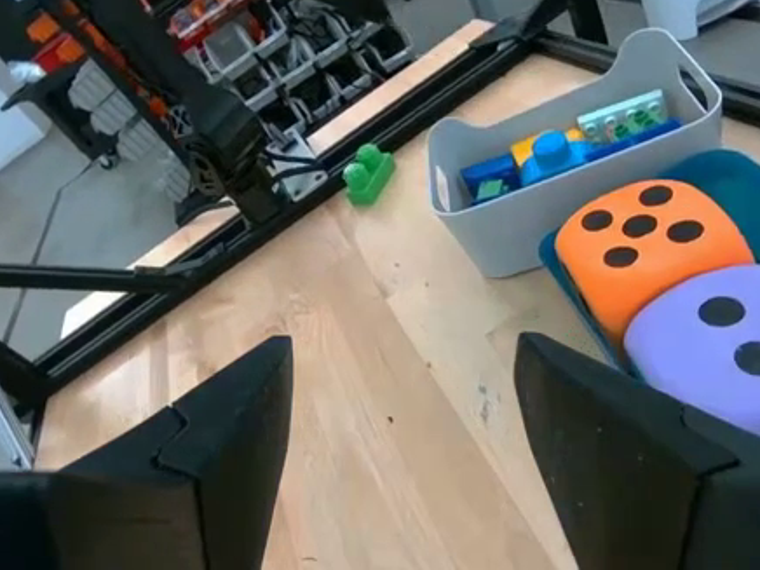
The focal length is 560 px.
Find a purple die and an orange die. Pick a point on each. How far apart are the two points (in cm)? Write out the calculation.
Purple die: pixel (746, 342), depth: about 23.2 cm
Orange die: pixel (652, 236), depth: about 29.1 cm
Offset across the image: about 4.7 cm
Depth offset = 29.1 - 23.2 = 5.9 cm
Distance = sqrt(offset across the image^2 + depth offset^2) = sqrt(4.7^2 + 5.9^2) = 7.5 cm
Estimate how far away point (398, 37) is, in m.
2.249
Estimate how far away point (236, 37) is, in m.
2.139
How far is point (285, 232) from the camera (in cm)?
66.9
